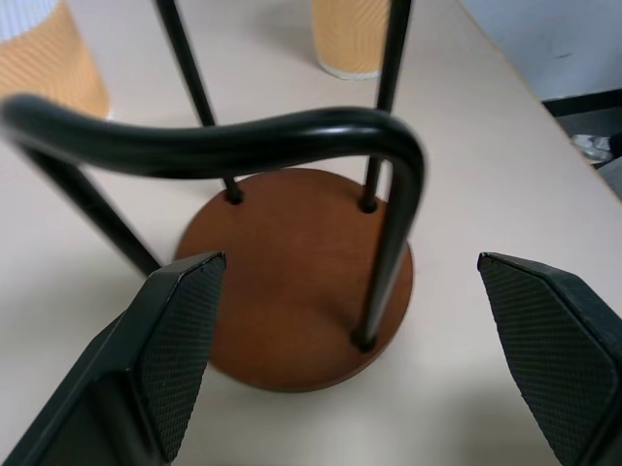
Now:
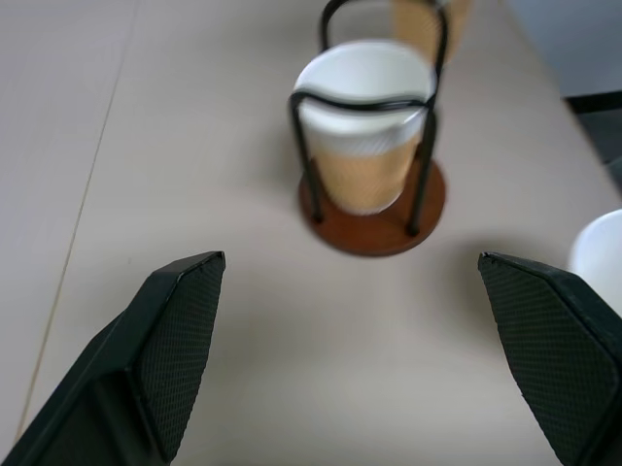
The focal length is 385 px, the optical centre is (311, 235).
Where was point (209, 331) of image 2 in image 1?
on the gripper
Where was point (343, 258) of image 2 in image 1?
[244, 396]
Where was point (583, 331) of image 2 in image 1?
on the gripper
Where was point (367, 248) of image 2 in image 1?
[283, 380]
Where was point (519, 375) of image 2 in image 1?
on the gripper
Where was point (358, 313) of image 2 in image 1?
out of view
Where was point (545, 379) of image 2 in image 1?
on the gripper
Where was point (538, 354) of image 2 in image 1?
on the gripper
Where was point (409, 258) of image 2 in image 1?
[356, 388]
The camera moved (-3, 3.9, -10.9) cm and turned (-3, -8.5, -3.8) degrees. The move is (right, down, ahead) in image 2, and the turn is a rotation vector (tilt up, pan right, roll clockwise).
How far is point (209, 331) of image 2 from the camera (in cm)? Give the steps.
Same point in image 1: it moves with the camera, so can't triangulate
Estimated depth ≈ 9.1 cm
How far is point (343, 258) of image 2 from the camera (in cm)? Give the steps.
Same point in image 1: (244, 396)
Lens distortion: small
Without the rotation = (244, 396) rotated by (3, 8.5, 3.8) degrees = (293, 368)
Disparity in y = 368 − 258 = 110 px
Pixels from centre = 368 − 235 = 133 px
Depth = (focal length × move down − pixels from centre × move ahead) ÷ disparity = (385 × 3.9 − 133 × (-10.9)) ÷ 110 = (1501.5 − (-1449.7)) ÷ 110 = 2951.2 ÷ 110 = 26.8 cm
